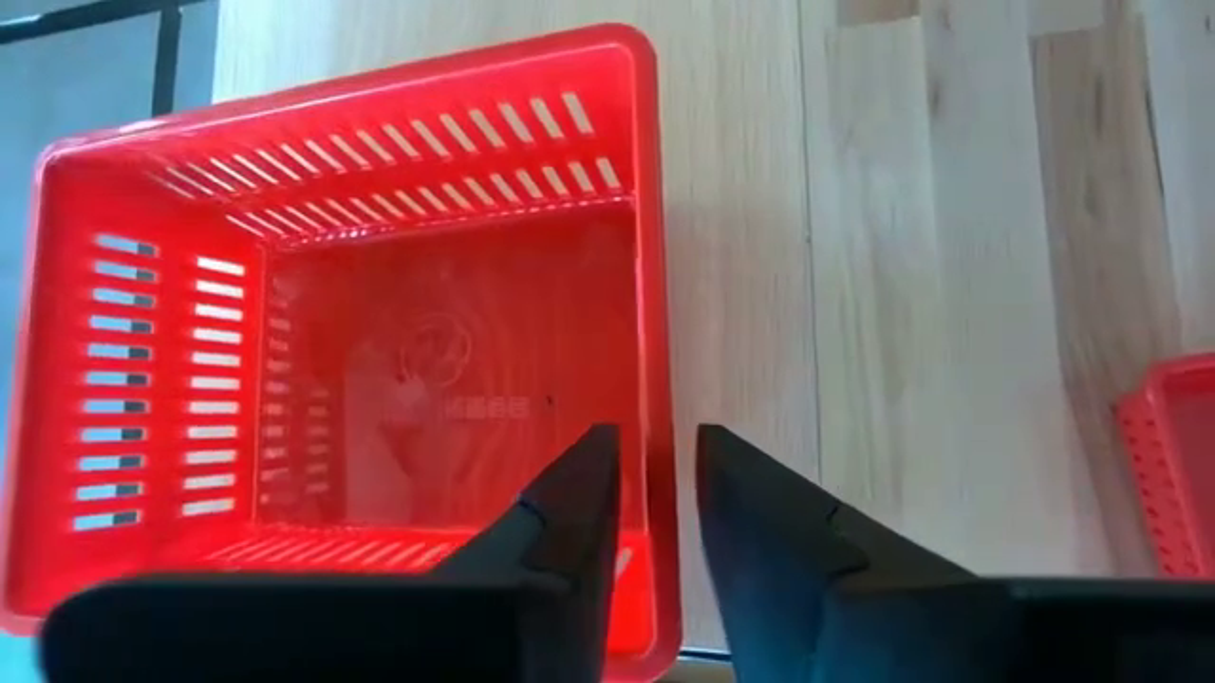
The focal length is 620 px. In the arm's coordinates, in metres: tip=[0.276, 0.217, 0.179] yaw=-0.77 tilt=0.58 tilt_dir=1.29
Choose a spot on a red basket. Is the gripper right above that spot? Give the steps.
Red basket: pixel (1166, 414)
Spot straight below the gripper: (668, 454)
Gap right in the picture ≈ 0.140 m
Gap up in the picture ≈ 0.011 m
Picture right, in the arm's axes = (cos(yaw), sin(yaw)) = (cos(-0.77), sin(-0.77)) = (0.718, -0.696)
Picture up, in the arm's axes = (-sin(yaw), cos(yaw)) = (0.696, 0.718)
Move = gap right × picture right + gap up × picture up = 0.140 × (0.718, -0.696) + 0.011 × (0.696, 0.718) = (0.108, -0.090) m
New position = tip + move = (0.276, 0.217) + (0.108, -0.090) = (0.384, 0.127) m
Length of the move = √(0.108² + (-0.090)²) = 0.141 m
Lined up (within 0.02 m)? 0.141 ≥ 0.02, so no
